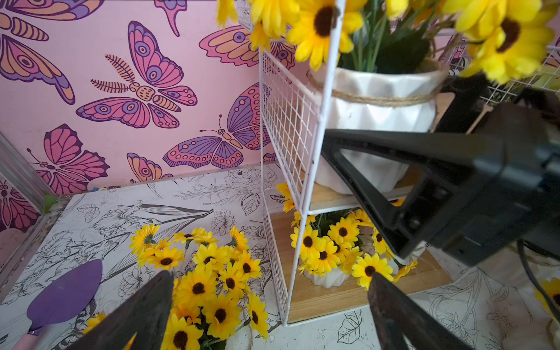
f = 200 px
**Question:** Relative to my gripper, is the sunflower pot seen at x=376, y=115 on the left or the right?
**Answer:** Right

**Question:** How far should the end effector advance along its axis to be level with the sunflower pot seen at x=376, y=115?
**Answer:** 5.9 cm

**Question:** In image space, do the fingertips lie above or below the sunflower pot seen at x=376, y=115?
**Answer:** Below

